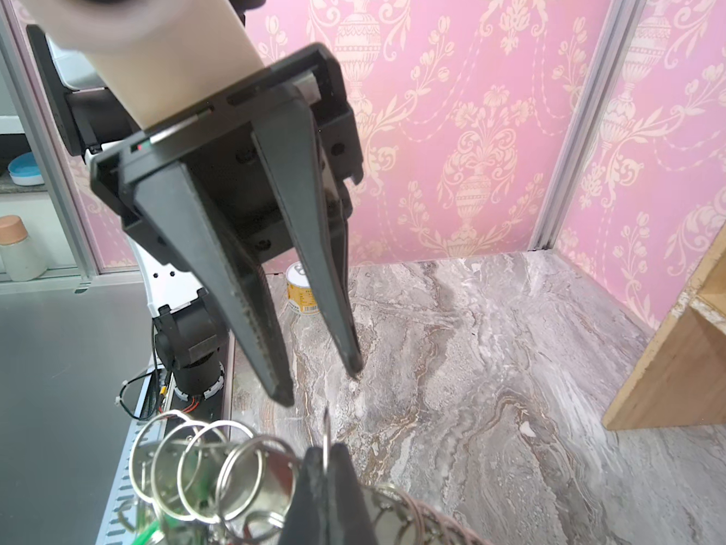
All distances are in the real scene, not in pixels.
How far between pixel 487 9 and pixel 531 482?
0.68m

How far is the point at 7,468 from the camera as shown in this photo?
1.319 feet

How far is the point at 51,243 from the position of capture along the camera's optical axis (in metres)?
0.69

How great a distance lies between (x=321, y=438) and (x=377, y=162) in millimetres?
498

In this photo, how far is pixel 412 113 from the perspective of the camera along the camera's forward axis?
71.2 cm

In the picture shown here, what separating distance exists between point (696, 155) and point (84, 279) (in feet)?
3.60

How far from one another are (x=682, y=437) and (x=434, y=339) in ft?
1.07

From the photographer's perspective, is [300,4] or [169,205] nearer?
[169,205]

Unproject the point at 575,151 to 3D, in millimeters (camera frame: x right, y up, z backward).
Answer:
(442, 241, -818)

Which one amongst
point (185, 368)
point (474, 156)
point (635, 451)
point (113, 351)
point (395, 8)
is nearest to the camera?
point (185, 368)

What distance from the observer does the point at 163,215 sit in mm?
113

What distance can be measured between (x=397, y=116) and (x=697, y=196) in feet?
1.63

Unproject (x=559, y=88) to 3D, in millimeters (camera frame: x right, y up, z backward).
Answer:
(382, 343, -756)

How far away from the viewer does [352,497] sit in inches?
2.99

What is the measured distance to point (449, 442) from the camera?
1.620 ft

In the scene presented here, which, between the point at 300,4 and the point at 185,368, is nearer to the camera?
the point at 185,368

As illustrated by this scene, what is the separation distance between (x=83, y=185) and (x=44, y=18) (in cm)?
70.7

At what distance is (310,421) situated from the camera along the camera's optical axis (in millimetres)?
495

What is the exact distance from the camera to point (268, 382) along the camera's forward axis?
102mm

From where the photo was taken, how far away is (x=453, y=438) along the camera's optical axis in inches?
19.68

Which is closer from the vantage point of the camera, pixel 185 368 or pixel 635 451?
pixel 185 368

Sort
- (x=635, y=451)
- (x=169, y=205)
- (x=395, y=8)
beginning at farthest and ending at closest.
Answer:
(x=395, y=8), (x=635, y=451), (x=169, y=205)

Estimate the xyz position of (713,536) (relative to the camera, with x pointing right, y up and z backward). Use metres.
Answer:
(0.368, -0.261, -0.445)
